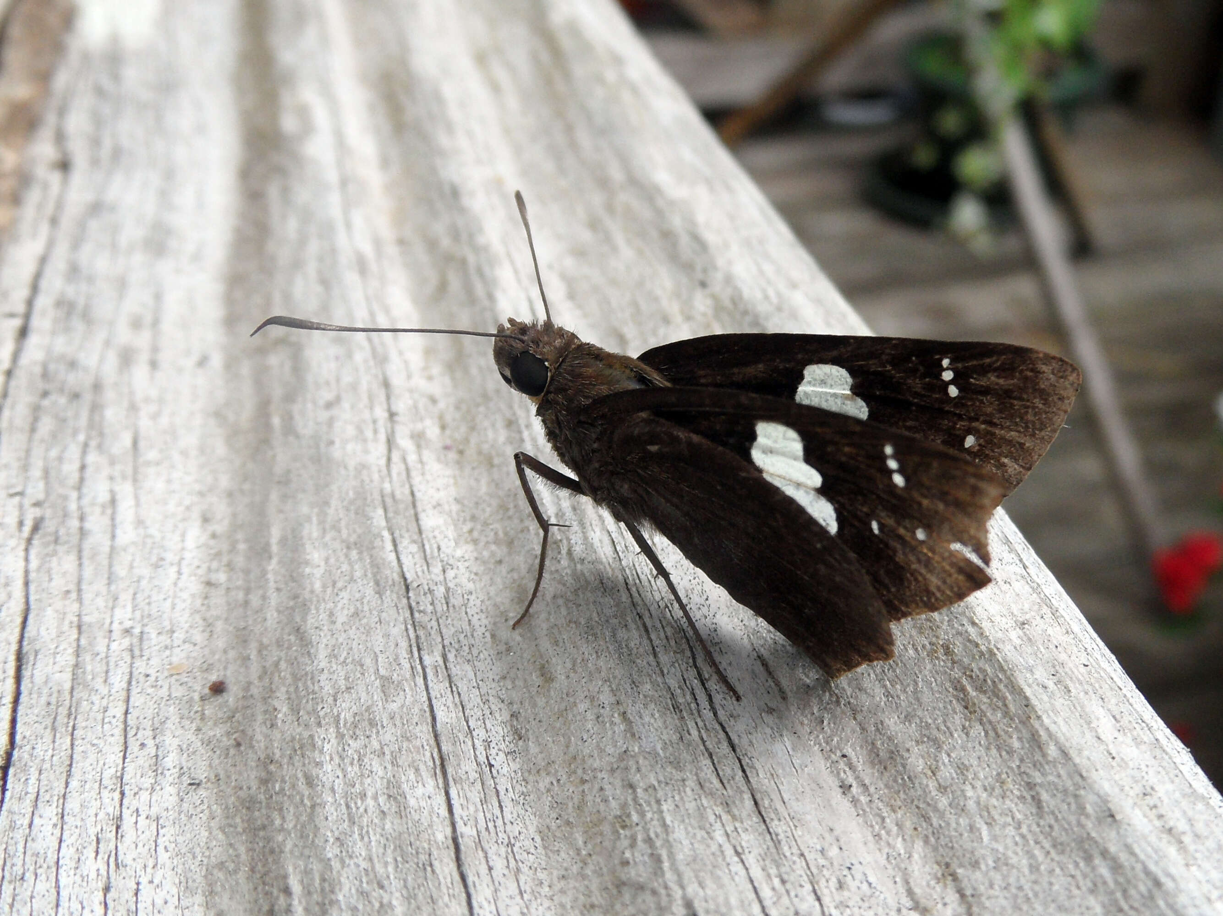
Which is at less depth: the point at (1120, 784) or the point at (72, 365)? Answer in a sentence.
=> Of the point at (1120, 784) and the point at (72, 365), the shallower in depth is the point at (1120, 784).
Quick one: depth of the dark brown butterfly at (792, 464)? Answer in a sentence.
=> Along the camera's viewing axis, the dark brown butterfly at (792, 464) is 0.068 meters out.
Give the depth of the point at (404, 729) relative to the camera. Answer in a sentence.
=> Measured from the camera, the point at (404, 729) is 0.064 meters away.
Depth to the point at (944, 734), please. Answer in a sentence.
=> Measured from the camera, the point at (944, 734) is 0.062 meters away.
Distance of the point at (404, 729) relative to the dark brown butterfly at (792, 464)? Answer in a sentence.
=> The point at (404, 729) lies at a distance from the dark brown butterfly at (792, 464) of about 0.023 meters.
